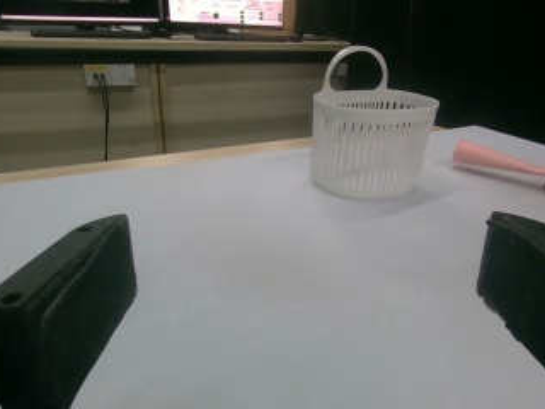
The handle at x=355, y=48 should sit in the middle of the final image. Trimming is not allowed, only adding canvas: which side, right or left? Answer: right
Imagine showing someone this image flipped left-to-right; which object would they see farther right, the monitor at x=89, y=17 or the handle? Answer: the monitor
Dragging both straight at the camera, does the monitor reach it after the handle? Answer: yes
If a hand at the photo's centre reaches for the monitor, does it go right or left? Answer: left
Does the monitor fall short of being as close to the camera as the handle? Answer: yes
